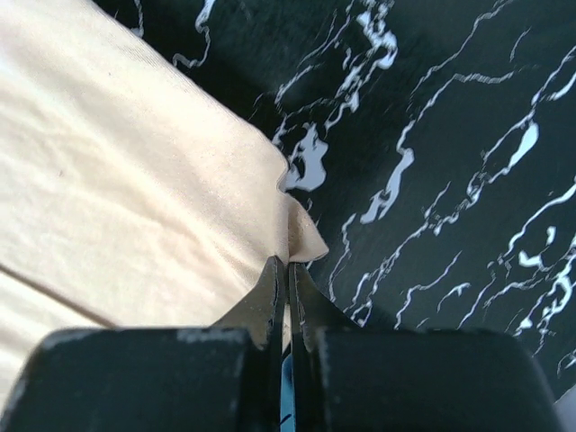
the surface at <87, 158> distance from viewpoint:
9 in
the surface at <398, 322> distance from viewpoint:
10 in
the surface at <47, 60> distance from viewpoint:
8 in
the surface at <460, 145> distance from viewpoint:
8 in
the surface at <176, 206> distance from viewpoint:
9 in
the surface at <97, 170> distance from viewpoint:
9 in
